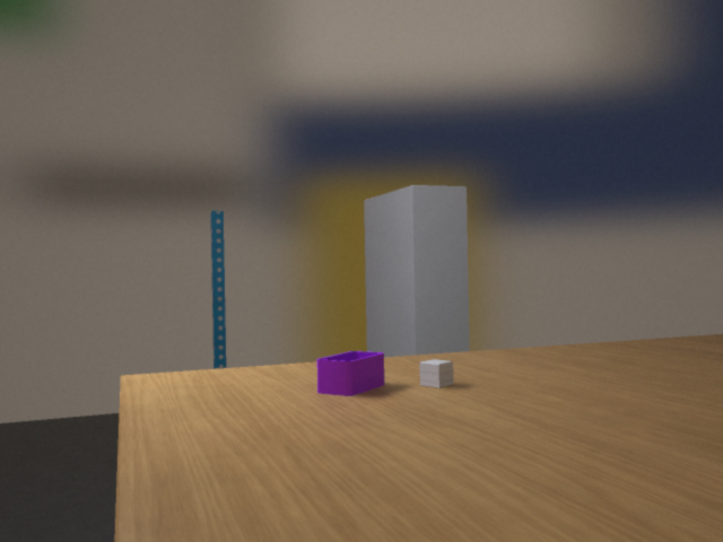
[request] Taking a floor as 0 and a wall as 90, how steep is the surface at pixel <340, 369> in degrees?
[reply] 90
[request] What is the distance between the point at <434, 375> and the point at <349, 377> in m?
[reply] 0.11
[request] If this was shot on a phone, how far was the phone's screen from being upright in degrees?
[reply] 0
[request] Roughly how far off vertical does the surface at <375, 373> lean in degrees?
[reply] 0
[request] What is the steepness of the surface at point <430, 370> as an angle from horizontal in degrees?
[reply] 90
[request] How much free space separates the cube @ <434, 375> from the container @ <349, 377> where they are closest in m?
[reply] 0.04
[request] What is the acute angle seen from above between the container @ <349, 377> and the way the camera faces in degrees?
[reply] 30
